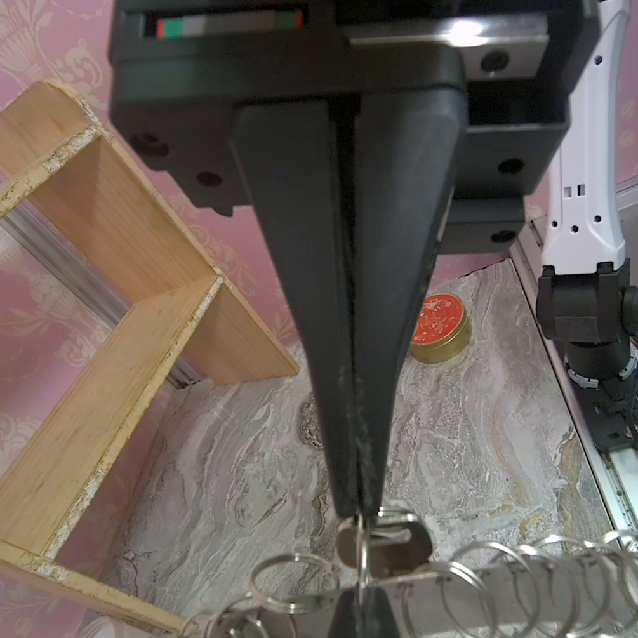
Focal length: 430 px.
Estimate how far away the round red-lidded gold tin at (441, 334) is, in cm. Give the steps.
Physical size ≈ 10.0 cm
Opposite edges: (433, 363), (454, 296)
Size in the image = √((454 − 433)² + (363 − 296)²) = 70 px
Depth = focal length × physical size / size in the image = 430 × 10.0 / 70 = 61.4 cm
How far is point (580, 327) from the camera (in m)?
0.394
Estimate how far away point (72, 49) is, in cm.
56.9
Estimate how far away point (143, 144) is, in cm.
9.4
